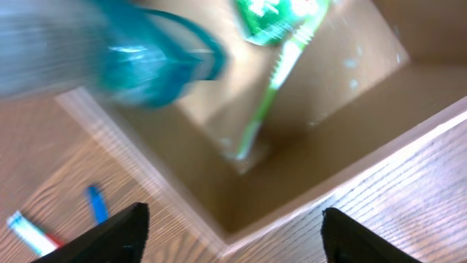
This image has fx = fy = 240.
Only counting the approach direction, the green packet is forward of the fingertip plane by 14 centimeters.
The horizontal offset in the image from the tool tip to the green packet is 3 centimeters to the right.
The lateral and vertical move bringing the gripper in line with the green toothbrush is 5 centimeters to the right and 5 centimeters up.
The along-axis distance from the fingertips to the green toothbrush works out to 14 centimeters.
